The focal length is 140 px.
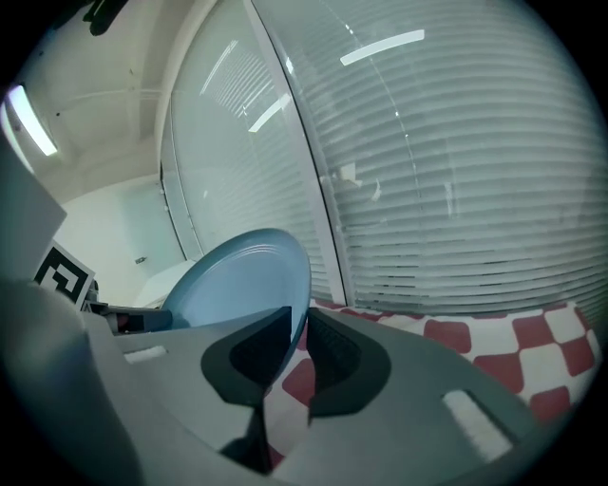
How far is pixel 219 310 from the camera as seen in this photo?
0.515ft

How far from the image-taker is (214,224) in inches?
25.40

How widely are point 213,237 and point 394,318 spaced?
84.6cm

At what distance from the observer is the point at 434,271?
198 millimetres

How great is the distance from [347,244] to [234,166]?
0.409m

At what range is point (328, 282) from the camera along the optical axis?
0.344m

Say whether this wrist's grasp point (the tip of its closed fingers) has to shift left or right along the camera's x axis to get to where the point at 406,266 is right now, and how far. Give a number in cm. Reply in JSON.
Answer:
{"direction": "right", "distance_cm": 19.2}

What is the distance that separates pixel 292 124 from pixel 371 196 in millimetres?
206

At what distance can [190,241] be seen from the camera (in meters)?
1.109

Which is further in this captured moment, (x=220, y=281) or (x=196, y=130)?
(x=196, y=130)

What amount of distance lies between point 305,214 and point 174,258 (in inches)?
119.93

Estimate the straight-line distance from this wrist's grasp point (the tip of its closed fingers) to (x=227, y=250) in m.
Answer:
0.158

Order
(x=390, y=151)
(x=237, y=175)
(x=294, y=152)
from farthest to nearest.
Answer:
(x=237, y=175) → (x=294, y=152) → (x=390, y=151)

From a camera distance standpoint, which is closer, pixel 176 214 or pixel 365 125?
pixel 365 125

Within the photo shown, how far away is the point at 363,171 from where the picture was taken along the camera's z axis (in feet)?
0.710

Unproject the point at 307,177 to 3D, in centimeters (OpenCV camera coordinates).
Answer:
(0.6, -12.0, 26.2)

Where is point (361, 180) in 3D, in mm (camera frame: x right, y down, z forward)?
(97, -100, 225)

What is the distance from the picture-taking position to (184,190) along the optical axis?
814mm

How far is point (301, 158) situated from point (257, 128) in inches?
6.67

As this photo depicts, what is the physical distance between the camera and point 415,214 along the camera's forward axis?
7.59 inches

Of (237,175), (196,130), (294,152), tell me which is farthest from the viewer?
(196,130)

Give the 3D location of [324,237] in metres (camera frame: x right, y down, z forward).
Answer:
(0.041, -0.004, 0.289)

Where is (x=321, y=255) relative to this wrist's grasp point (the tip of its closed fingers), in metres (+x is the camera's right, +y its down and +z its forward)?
(0.047, -0.016, 0.221)

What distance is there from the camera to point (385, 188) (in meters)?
0.207

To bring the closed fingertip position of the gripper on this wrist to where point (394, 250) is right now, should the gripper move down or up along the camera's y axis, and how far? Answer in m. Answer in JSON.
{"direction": "up", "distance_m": 0.035}

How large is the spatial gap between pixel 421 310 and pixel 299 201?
1.097 feet

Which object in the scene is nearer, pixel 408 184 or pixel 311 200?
pixel 408 184
